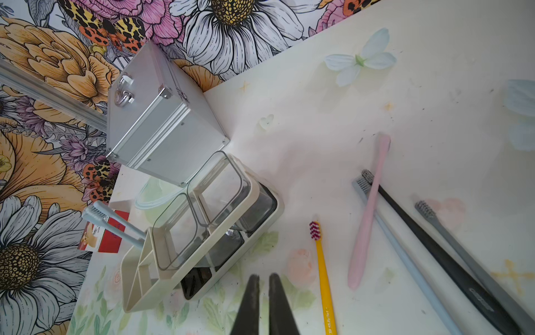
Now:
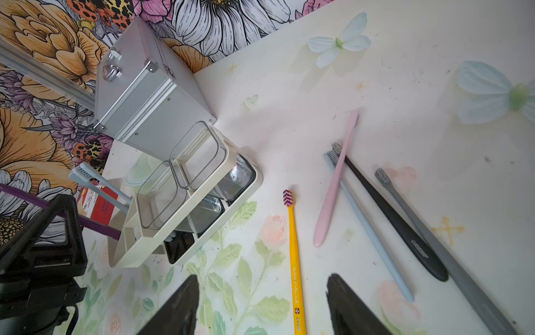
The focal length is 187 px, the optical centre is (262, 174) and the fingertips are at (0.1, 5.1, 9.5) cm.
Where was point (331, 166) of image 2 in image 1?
[363, 195]
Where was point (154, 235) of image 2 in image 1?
[171, 276]
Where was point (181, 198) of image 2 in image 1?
[200, 236]
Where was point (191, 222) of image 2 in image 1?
[208, 257]
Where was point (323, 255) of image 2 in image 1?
[360, 298]
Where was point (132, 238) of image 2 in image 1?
[148, 279]
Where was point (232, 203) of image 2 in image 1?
[252, 234]
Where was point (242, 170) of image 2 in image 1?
[263, 200]
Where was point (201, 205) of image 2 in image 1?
[220, 239]
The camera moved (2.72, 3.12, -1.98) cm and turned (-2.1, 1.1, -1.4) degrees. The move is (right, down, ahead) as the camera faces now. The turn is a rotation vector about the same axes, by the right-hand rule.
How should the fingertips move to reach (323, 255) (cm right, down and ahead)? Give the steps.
In image 1: (360, 298)
Lens distortion: small
Without the rotation = (360, 298) rotated by (2.1, -1.1, 1.4) degrees = (350, 289)
Parallax in y = 289 - 255 = 34 px
Pixels from centre = 289 - 174 = 115 px
Depth = (focal length × move down - pixels from centre × move ahead) / parallax = (187 × 3.12 - 115 × (-1.98)) / 34 = (583.44 - (-227.7)) / 34 = 811.14 / 34 = 23.9 cm
Right of the camera ≈ 7.8 cm
Down from the camera ≈ 9.6 cm
Offset = (right, down, depth) - fingertips = (7.8, 9.6, 23.9) - (0.1, 5.1, 9.5) = (7.7, 4.5, 14.4) cm
If I closed now, would that point be between the fingertips? no
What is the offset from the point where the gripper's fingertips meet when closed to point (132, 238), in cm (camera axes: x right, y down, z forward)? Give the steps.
In image 1: (148, 279)
Lens distortion: small, but non-square pixels can throw off triangulation
Depth by eye ≈ 27.4 cm
Right of the camera ≈ -19.0 cm
Down from the camera ≈ 8.7 cm
Offset = (right, down, depth) - fingertips = (-19.0, 8.7, 27.4) - (0.1, 5.1, 9.5) = (-19.1, 3.6, 17.9) cm
If I closed now, would that point be between the fingertips? no
